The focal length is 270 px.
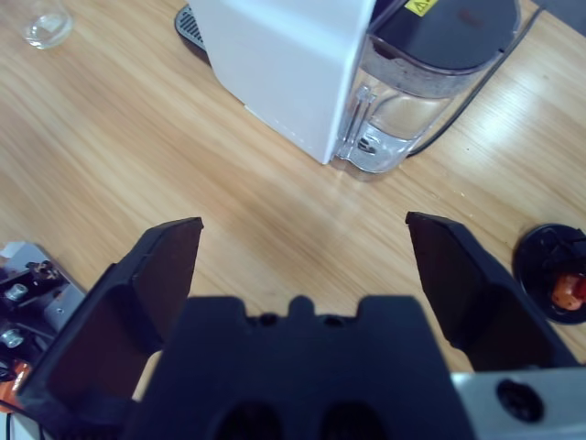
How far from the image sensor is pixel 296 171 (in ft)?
1.041

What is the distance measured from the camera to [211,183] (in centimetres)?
31.1

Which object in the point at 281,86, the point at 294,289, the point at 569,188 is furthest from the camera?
the point at 569,188

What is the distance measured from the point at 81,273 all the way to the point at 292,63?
0.294 metres

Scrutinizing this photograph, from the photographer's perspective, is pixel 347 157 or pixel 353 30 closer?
pixel 353 30

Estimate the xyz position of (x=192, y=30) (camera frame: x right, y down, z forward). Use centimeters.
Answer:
(-13.1, -24.6, 32.8)

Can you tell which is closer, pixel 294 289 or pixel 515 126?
pixel 294 289

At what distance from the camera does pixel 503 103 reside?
345mm

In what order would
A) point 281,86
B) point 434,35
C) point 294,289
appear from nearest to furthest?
point 434,35 < point 281,86 < point 294,289

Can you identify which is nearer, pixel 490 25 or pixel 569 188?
pixel 490 25

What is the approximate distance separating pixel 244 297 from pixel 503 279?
0.246 m

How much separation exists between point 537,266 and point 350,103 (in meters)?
0.268

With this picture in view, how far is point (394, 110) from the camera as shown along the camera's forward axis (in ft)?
0.648

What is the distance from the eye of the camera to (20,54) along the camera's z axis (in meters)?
0.346

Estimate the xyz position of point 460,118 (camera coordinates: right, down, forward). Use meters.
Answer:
(0.199, -0.143, 0.339)

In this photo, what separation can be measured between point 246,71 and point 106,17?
27.1cm

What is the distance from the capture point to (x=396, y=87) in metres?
0.175

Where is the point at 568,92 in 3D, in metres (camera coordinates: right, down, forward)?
(0.362, -0.190, 0.353)

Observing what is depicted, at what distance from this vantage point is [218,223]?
0.986 ft

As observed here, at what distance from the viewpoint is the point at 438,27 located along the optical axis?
15.9 cm

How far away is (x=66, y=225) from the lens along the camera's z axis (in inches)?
11.62

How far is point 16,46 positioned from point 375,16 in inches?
19.58

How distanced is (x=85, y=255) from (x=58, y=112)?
0.189 metres
